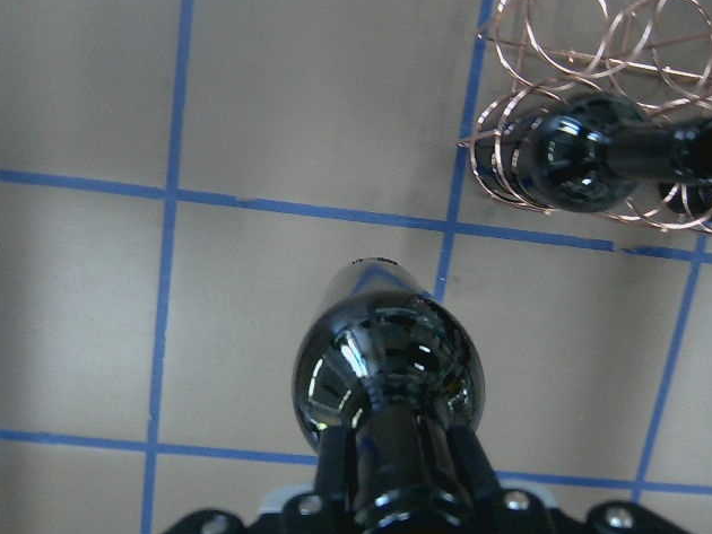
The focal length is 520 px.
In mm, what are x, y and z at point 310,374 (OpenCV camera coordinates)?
(-17, 39, 190)

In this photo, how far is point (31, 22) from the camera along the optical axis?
0.419m

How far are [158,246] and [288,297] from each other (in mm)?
121

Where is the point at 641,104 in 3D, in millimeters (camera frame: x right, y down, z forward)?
(251, -143, 453)

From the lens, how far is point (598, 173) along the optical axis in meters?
0.281

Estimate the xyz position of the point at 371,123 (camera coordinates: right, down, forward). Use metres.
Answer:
(0.013, -0.123, 0.447)

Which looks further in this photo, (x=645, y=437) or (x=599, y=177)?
(x=645, y=437)

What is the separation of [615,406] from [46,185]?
22.04 inches

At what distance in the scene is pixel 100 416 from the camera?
1.592 ft

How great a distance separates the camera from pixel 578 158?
28.6 centimetres

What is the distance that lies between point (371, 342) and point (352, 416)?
2.7cm

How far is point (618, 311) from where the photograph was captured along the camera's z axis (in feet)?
1.608

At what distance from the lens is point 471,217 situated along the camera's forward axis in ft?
1.531

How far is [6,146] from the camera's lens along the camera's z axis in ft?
1.432

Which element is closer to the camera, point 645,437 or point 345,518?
point 345,518

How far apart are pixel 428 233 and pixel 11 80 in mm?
370

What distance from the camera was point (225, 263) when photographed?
464 millimetres

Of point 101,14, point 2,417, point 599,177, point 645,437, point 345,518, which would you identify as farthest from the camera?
point 645,437

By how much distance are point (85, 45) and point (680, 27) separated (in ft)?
1.645

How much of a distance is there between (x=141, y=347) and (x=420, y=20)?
374 mm

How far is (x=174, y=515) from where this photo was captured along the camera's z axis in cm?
50.8

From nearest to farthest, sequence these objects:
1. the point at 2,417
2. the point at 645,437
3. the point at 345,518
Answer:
the point at 345,518 < the point at 2,417 < the point at 645,437

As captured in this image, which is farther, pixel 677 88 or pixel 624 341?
pixel 624 341
